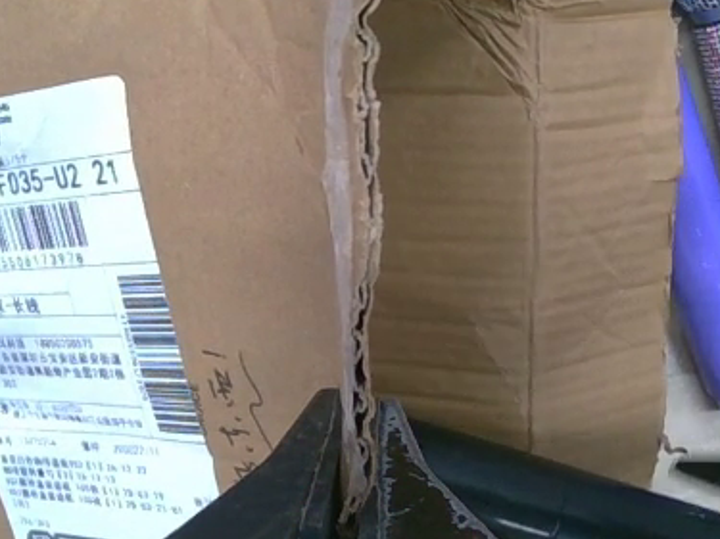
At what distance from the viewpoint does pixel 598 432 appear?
314 mm

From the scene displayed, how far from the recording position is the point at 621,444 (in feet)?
1.046

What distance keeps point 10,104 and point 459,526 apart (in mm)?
141

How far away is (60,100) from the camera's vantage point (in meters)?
0.177

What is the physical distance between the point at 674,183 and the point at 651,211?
0.014 m

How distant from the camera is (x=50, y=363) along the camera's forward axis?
199 millimetres

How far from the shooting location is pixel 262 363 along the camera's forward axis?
179mm

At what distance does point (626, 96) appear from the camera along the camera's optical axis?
0.283m

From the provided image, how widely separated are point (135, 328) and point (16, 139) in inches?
1.90

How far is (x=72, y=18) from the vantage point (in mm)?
171

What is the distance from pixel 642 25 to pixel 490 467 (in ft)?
0.534

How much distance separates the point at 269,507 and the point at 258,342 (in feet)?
0.293

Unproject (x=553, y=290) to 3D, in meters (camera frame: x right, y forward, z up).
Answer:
(0.069, 0.292, -0.008)

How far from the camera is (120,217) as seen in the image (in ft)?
0.595

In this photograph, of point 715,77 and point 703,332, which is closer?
point 715,77

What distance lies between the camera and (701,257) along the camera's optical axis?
0.322 m

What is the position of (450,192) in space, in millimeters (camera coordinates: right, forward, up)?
(32, 287, 27)

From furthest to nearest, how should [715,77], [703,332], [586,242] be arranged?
[703,332]
[715,77]
[586,242]

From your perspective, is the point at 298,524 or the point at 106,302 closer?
the point at 298,524

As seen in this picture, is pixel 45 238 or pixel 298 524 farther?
pixel 45 238

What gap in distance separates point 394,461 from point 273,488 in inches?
0.67

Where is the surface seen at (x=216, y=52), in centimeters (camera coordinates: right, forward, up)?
(-2.8, 16.3, 4.2)

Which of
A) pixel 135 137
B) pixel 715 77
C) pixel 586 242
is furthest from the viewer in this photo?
pixel 715 77
